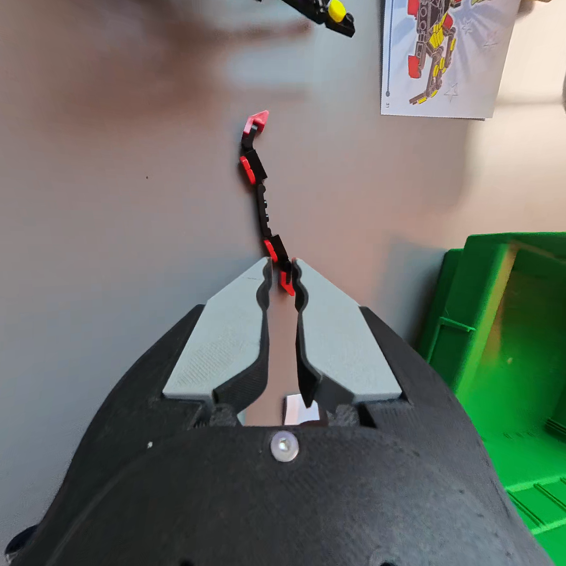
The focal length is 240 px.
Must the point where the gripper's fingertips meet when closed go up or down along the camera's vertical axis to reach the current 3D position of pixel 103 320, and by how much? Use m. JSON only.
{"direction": "down", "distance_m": 0.035}

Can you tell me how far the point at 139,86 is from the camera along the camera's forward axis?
117 mm

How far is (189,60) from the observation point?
0.398ft

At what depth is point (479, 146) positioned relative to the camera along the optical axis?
189mm

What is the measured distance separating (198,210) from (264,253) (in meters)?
0.046

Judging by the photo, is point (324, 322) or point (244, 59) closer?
point (324, 322)

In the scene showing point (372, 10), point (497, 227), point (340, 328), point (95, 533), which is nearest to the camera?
point (95, 533)

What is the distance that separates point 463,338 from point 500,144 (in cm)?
16.6

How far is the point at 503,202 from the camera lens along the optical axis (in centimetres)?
20.9

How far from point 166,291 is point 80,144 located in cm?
8.1

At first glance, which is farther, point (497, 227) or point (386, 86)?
point (497, 227)

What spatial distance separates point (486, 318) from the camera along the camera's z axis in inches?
6.05

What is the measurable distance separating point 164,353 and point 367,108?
183mm

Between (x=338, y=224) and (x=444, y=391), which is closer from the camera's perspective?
(x=444, y=391)

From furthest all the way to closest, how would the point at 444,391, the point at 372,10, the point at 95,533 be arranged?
the point at 372,10 > the point at 444,391 > the point at 95,533

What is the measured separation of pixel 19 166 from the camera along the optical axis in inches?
4.30

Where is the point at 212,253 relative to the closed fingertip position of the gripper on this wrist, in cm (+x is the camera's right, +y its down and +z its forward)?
(-4.2, -0.4, -1.0)

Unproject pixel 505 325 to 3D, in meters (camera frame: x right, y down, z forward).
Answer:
(0.225, 0.043, 0.240)

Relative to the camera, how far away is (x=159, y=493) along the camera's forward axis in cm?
4.3

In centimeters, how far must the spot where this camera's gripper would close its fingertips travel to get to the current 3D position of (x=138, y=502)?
12.5

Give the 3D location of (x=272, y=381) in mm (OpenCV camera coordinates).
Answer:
(-8, 71, 172)

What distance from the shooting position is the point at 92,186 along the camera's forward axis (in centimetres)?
11.9

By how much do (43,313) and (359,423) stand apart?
6.19 inches

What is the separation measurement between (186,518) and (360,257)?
0.541 ft

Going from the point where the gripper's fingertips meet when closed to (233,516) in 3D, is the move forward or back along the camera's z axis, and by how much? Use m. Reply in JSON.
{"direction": "back", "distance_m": 0.112}

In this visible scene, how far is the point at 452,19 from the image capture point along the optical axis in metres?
0.155

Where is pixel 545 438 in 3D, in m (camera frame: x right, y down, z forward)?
(0.324, 0.192, 0.293)
